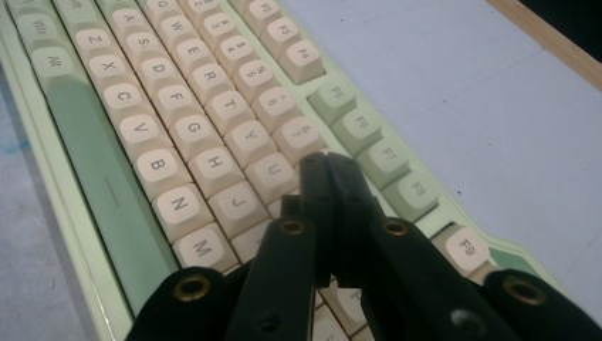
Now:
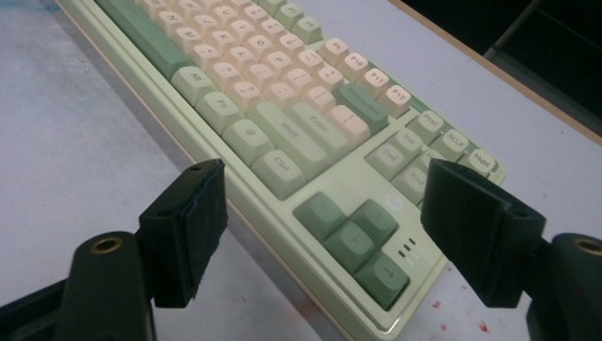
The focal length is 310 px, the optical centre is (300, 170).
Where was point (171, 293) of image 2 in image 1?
on the gripper
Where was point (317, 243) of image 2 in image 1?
out of view
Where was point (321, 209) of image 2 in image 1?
out of view
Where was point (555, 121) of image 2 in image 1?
out of view
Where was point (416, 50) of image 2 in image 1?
[574, 139]
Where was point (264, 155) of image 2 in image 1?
out of view
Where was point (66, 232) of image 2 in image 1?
out of view
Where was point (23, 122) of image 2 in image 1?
out of view
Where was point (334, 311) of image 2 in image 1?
out of view
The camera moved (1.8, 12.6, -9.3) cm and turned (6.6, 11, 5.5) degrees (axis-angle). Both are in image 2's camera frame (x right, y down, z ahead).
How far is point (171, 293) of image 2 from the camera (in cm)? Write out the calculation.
In image 1: it moves with the camera, so can't triangulate
Depth by eye ~ 7.0 cm
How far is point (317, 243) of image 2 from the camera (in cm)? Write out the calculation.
In image 1: out of view, so can't triangulate
Depth by eye ~ 13.5 cm
